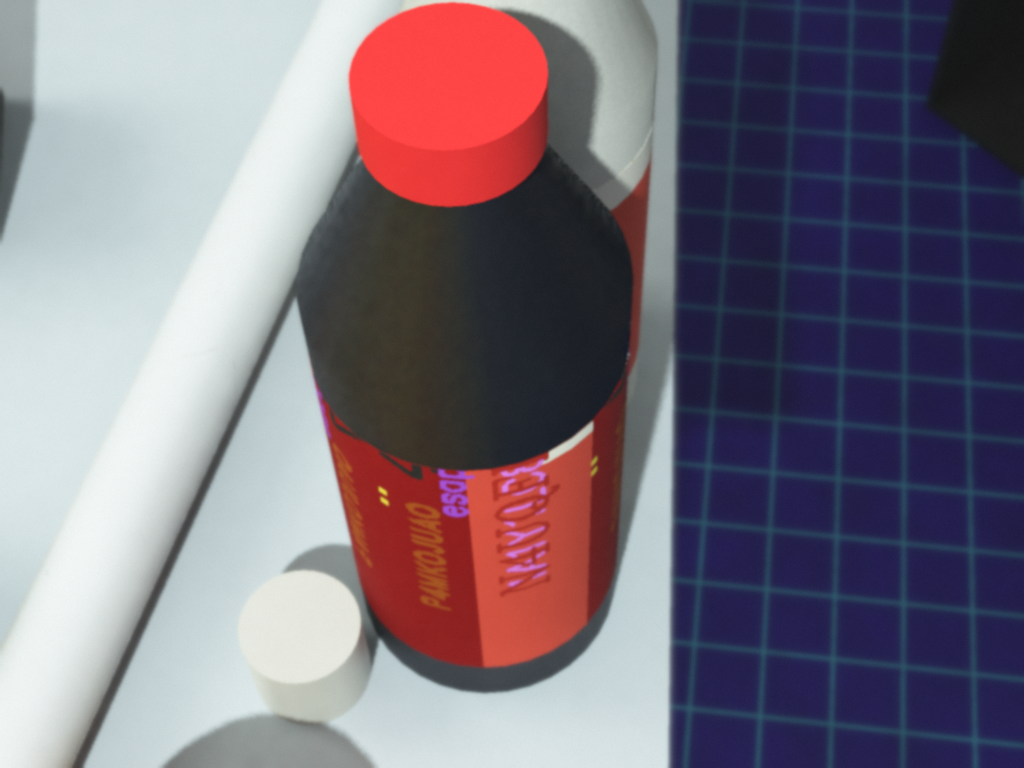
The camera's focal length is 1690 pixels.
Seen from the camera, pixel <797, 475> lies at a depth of 147.7 cm.
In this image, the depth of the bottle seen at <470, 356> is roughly 27.5 cm.
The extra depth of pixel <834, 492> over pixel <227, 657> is 108.0 cm.
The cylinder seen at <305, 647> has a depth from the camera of 36.1 cm.
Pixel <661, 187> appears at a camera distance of 45.8 cm.
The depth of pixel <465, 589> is 33.5 cm.
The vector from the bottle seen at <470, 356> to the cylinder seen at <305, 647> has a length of 11.2 cm.
